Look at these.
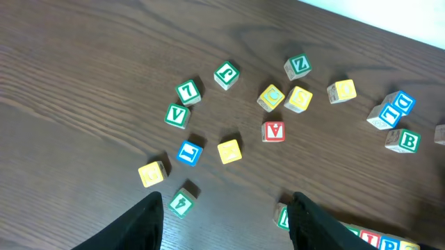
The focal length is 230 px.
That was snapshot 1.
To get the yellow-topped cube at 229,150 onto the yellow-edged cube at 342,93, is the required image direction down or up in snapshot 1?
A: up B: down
A
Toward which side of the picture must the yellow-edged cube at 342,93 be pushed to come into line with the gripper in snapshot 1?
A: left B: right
A
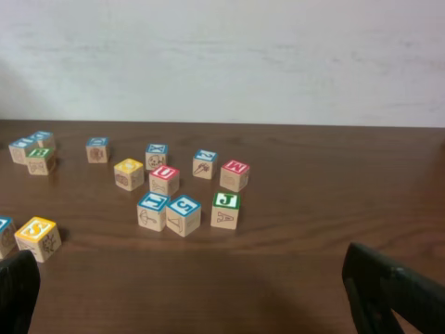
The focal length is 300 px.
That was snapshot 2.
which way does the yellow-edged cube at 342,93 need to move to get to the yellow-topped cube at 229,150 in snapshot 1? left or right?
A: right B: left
B
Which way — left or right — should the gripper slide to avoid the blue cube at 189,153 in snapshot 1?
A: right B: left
A
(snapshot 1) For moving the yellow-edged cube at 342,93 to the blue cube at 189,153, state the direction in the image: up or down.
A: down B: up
A
